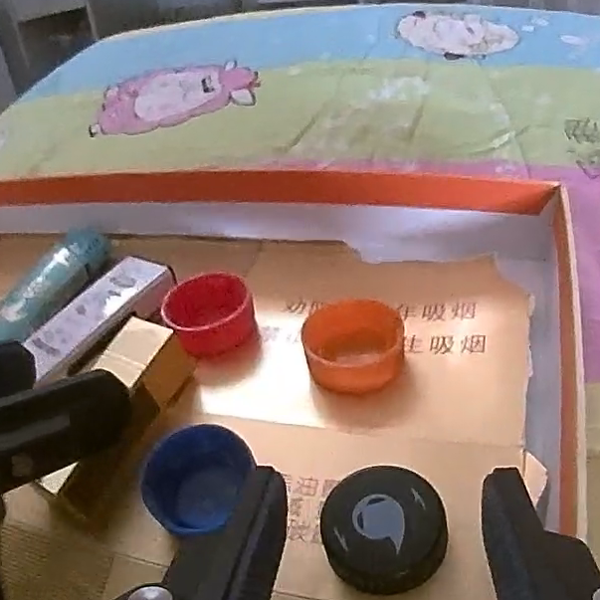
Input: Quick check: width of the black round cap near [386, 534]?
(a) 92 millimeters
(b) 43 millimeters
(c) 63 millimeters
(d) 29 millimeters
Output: (d)
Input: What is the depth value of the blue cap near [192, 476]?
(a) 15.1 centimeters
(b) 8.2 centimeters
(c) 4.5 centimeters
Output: (a)
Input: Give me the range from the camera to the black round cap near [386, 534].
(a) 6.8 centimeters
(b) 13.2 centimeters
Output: (b)
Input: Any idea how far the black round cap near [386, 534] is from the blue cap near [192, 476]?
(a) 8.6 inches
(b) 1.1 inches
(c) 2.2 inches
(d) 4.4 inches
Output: (c)
